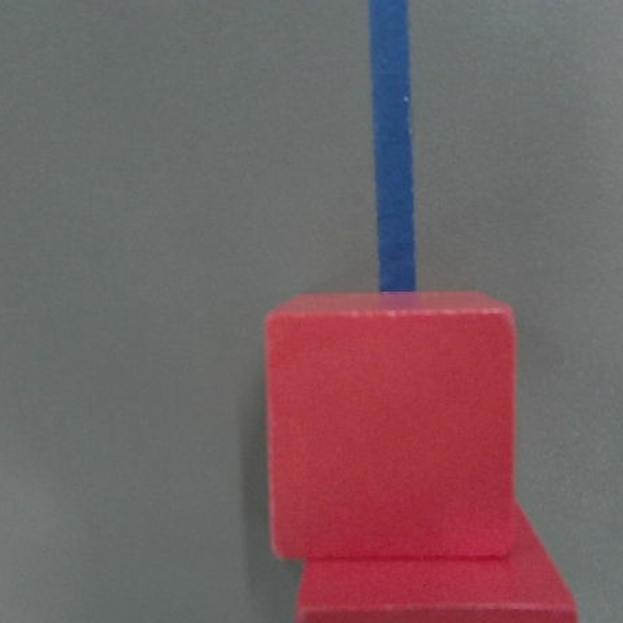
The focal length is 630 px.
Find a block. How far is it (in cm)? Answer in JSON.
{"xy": [390, 386], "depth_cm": 12.1}
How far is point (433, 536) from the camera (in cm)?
12.5
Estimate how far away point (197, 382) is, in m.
0.176
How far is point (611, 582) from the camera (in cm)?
18.0
